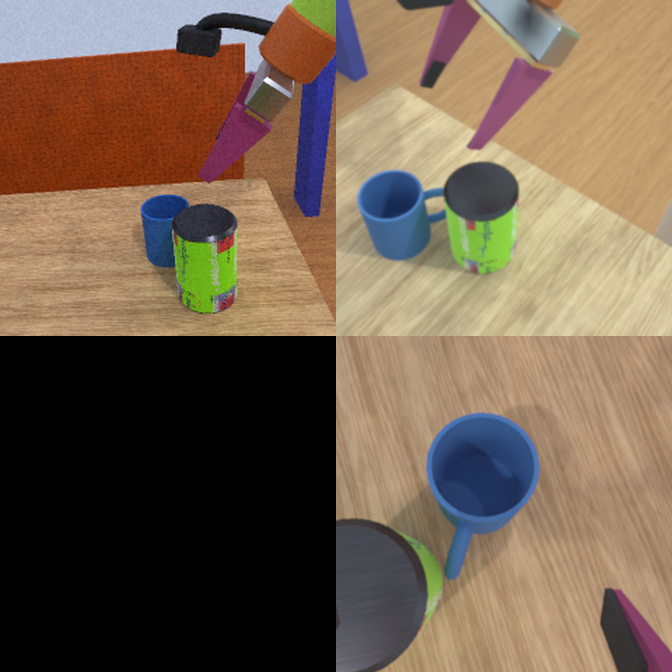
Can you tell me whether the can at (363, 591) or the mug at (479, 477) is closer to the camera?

The can is in front.

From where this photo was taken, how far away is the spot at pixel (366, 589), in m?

The depth is 0.16 metres.

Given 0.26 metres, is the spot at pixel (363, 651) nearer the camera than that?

yes

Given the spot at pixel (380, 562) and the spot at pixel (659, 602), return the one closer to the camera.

The closer one is the spot at pixel (380, 562).

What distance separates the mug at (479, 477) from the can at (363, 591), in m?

Straight line: 0.15 metres.

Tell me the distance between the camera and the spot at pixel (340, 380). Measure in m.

That's 0.29 metres.

